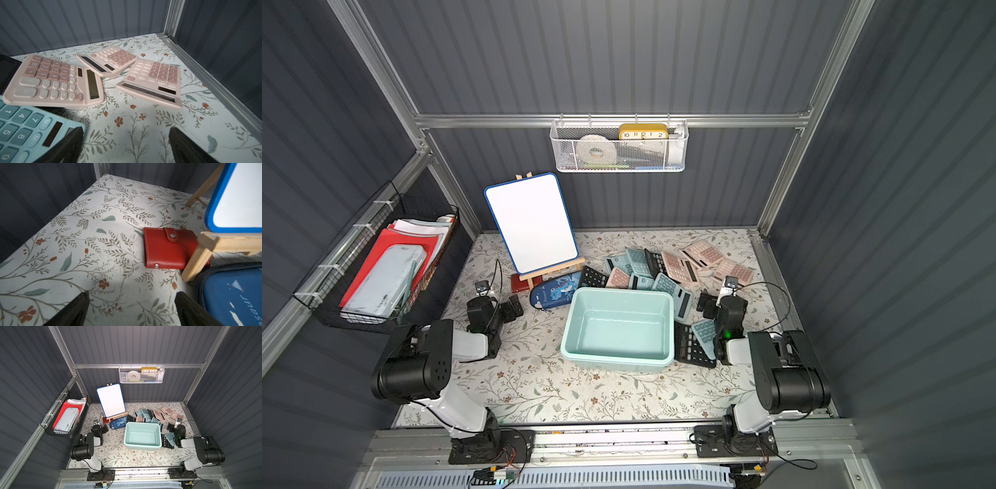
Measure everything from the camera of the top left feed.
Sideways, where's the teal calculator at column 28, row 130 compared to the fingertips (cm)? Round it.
Estimate: 15 centimeters left.
